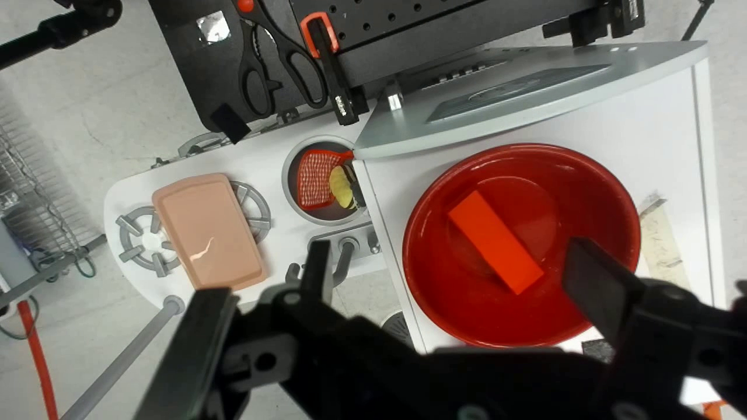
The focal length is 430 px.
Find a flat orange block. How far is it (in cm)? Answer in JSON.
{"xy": [496, 242], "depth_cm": 32.9}
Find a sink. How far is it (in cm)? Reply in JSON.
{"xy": [290, 175], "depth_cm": 74.5}
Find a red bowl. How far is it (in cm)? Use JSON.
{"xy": [560, 315], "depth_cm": 32.7}
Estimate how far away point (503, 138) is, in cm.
31.5
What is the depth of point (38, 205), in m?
1.321
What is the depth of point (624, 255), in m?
0.297
